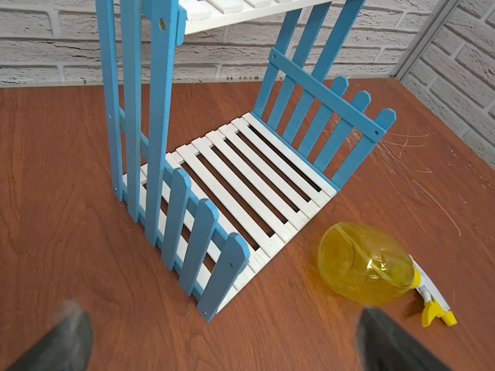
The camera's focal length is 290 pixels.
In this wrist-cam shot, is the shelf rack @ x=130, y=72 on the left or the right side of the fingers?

Left, I think.

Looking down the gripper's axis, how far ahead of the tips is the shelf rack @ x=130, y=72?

The shelf rack @ x=130, y=72 is 17.3 cm ahead.

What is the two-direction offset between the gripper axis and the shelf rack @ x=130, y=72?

It's 7.8 cm left and 4.2 cm up in the gripper's frame.

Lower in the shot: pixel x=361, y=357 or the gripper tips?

In the shot, pixel x=361, y=357 appears lower than the gripper tips.

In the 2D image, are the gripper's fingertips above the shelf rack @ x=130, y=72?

No.

